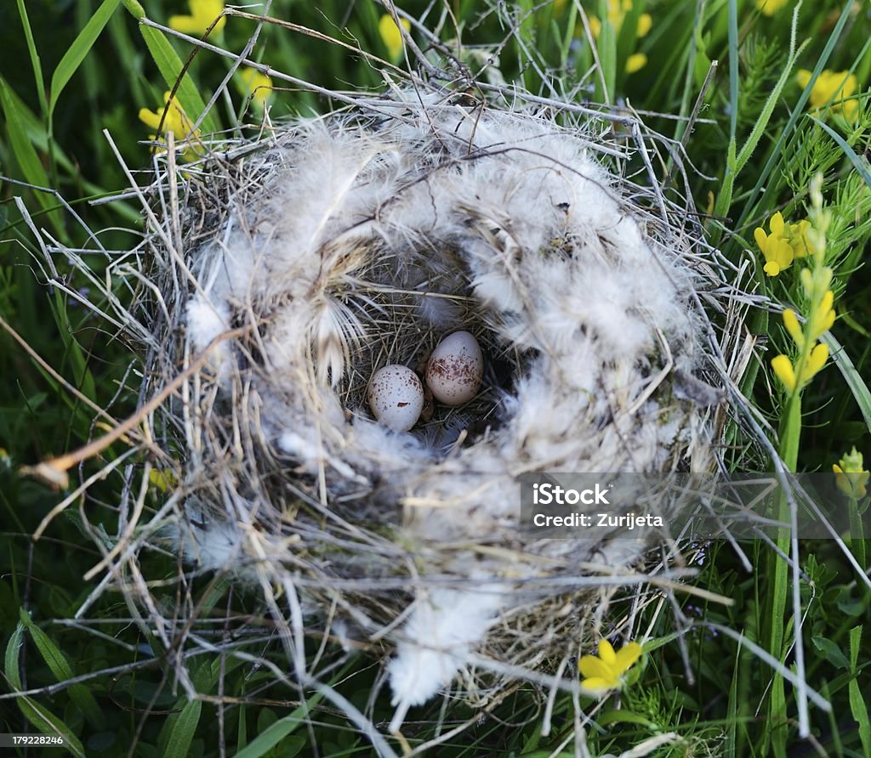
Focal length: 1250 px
### Quick check: how far is the yellow flower located at (171, 122) from the small white egg located at (456, 369)?
~3.7 in.

### Longest visible extent of the yellow flower located at (171, 122)?
~0.7 in.

### What would you say the width of the small white egg located at (456, 369) is?
~0.5 in.

### Could you estimate how far the green leaf located at (63, 670) is from the camera?
~10.4 in.

